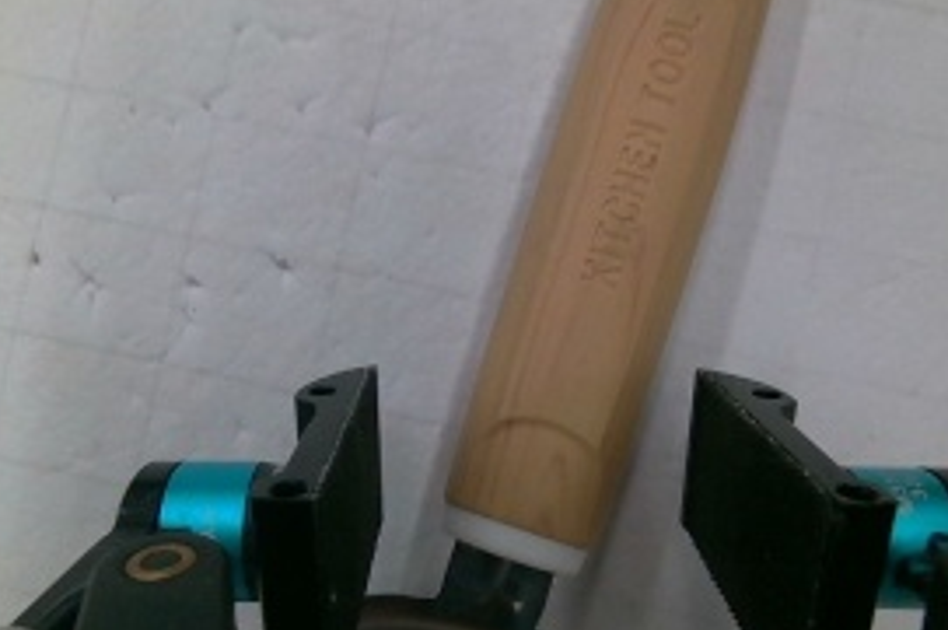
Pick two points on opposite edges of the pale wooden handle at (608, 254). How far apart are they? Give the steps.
Real span ≈ 2.2 cm
Opposite edges: (525, 228), (682, 278)
Span in the image = √((682 − 525)² + (278 − 228)²) = 165 px
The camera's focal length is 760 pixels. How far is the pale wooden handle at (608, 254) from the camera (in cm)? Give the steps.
Depth = focal length × real span / span in the image = 760 × 2.2 / 165 = 10.1 cm
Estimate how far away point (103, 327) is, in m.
0.118
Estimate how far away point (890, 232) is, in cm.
11.7
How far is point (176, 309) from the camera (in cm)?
11.8
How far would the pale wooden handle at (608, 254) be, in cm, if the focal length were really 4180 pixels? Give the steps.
Depth = focal length × real span / span in the image = 4180 × 2.2 / 165 = 55.7 cm
